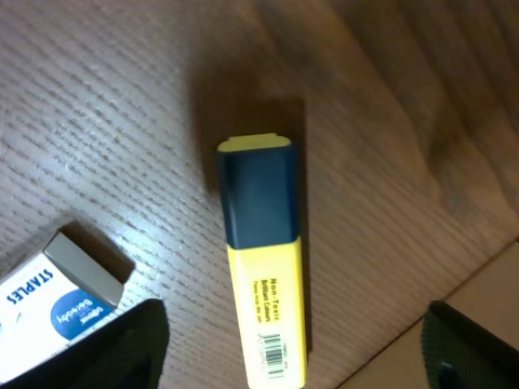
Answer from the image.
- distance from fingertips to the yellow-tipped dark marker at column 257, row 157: 4.6 centimetres
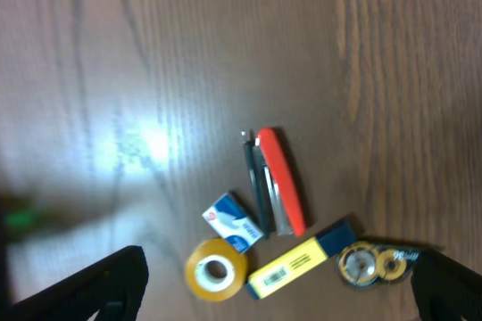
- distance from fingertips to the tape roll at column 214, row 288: 20.6 centimetres
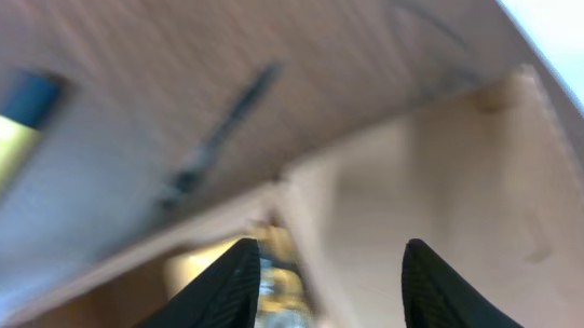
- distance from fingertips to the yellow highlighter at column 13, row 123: 24.4 centimetres
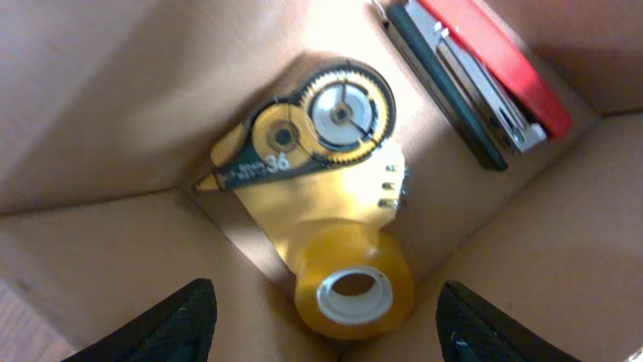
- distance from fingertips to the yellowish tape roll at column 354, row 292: 6.2 centimetres
